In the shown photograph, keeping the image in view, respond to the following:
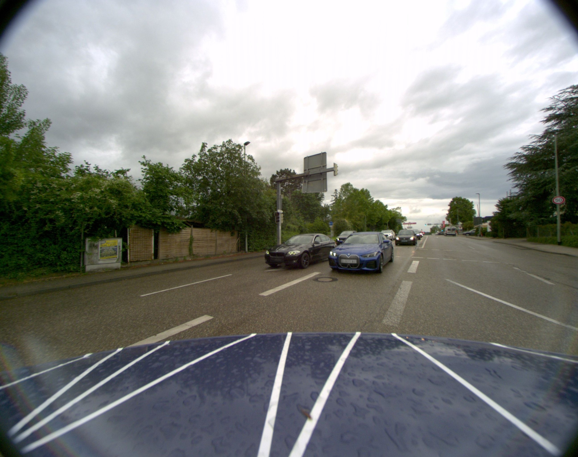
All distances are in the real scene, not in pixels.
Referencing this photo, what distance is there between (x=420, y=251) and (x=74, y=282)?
1808 cm

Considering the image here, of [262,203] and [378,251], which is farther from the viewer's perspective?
[262,203]

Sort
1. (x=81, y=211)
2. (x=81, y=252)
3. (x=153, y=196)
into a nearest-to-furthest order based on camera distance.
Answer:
1. (x=81, y=211)
2. (x=81, y=252)
3. (x=153, y=196)

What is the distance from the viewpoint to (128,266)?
969cm

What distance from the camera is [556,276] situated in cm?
667

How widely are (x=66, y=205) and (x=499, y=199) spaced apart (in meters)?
44.2

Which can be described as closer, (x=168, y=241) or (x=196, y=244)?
(x=168, y=241)

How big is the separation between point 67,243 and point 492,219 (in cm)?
4505

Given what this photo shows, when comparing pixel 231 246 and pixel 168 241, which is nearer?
pixel 168 241

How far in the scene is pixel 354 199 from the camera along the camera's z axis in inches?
1602

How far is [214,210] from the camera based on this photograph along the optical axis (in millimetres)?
13951

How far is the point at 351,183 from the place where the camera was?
133 feet

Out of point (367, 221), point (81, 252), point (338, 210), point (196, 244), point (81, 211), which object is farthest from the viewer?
point (367, 221)

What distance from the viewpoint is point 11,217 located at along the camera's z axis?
7191 mm

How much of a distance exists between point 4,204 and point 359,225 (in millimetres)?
36860

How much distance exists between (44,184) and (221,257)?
865 cm

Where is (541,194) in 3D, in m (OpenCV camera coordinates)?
(24.87, -3.61, 20.08)

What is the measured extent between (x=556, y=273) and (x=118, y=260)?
56.9 feet

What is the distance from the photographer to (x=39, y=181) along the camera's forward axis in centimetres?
696

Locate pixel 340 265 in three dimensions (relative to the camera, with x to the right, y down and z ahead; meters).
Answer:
(1.85, 1.29, 7.53)

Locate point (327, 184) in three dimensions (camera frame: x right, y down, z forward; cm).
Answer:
(274, -341, 1514)

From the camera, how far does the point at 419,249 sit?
1511 centimetres

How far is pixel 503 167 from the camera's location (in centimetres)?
2190
